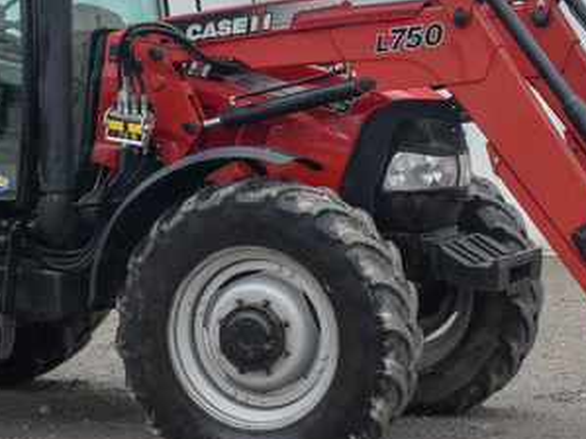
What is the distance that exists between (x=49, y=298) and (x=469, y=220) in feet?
5.79

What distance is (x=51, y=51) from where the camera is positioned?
6820mm

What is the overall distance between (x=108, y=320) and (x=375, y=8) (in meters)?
4.78

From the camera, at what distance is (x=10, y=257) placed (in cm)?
692

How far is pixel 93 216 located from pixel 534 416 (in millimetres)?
2210

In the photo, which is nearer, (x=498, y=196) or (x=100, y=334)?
(x=498, y=196)

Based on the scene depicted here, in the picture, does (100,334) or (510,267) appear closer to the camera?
(510,267)

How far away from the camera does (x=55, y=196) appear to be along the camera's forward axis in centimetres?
685

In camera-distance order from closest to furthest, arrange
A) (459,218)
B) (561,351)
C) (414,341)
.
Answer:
(414,341), (459,218), (561,351)

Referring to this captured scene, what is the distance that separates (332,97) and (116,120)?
878 mm

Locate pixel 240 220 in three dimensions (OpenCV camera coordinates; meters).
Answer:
(-0.19, 0.00, 6.22)

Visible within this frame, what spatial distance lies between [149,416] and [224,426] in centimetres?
31

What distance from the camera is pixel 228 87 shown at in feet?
22.7

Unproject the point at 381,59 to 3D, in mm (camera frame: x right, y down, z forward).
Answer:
(334, -606, 6552)

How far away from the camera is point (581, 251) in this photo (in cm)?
610

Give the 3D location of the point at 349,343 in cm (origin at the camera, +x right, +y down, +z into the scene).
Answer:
(20, 43, 605)

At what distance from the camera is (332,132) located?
6.75 m

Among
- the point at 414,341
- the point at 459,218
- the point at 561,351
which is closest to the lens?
the point at 414,341

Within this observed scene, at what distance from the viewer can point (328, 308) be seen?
20.2 feet

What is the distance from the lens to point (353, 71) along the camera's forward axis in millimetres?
6655

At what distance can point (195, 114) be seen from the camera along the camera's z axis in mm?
6811

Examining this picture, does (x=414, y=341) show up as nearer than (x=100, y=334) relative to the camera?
Yes

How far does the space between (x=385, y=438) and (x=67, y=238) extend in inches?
59.8
